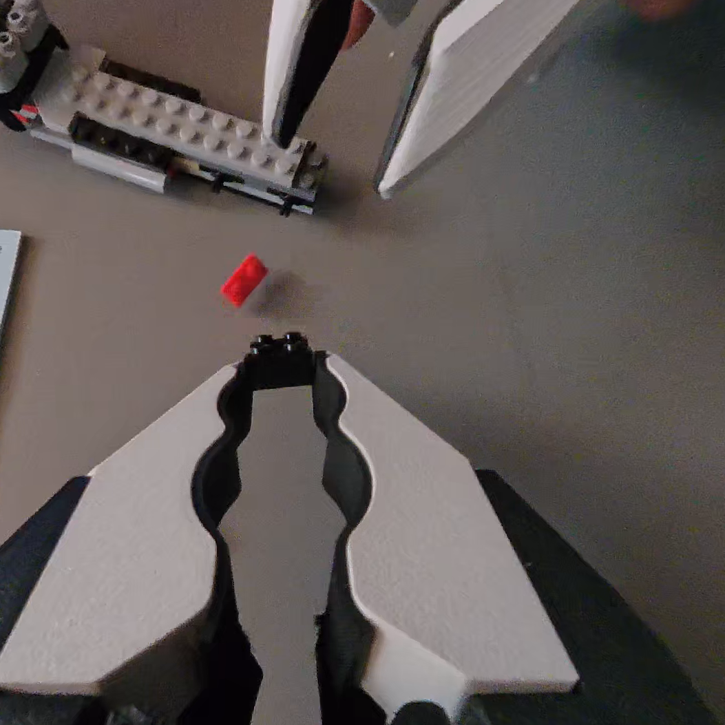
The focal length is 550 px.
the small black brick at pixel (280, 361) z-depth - 134 millimeters
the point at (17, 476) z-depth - 149 millimeters
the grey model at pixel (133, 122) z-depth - 176 millimeters
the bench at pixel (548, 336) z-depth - 198 millimeters
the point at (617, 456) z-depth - 188 millimeters
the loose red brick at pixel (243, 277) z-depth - 174 millimeters
